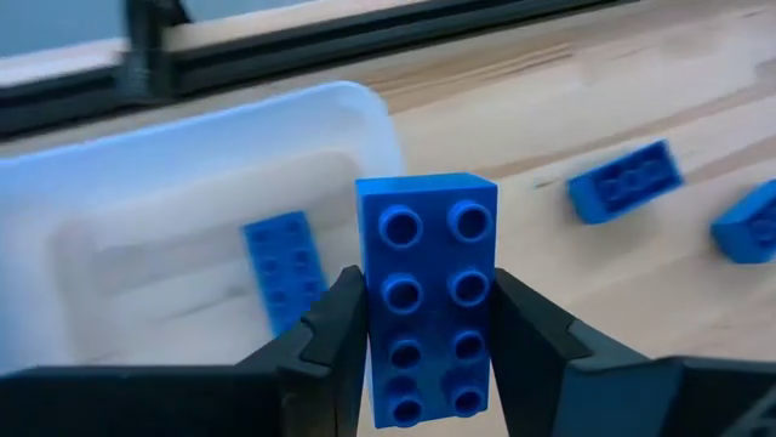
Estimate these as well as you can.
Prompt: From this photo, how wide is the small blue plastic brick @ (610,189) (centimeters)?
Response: Approximately 3.1 cm.

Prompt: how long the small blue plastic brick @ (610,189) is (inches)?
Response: I'd say 2.7 in.

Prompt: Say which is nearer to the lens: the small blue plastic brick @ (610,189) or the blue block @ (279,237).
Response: That's the blue block.

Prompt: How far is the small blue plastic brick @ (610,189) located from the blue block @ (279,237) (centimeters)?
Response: Roughly 20.2 cm in a straight line.

